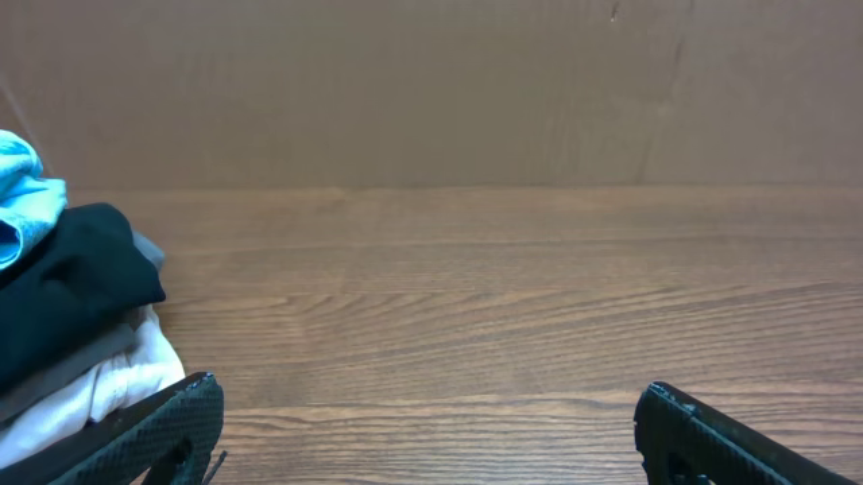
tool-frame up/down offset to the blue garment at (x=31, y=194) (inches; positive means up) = -1.1
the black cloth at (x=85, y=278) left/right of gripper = left
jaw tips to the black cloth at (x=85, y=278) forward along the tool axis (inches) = 5.4
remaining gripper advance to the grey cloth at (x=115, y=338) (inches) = 5.7
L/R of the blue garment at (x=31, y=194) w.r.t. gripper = left
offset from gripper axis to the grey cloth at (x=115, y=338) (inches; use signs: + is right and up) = [-7.8, -3.9]
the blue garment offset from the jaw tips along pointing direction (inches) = 8.2
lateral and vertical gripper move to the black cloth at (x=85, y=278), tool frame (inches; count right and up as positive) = [-7.6, -2.0]
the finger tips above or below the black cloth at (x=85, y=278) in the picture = below
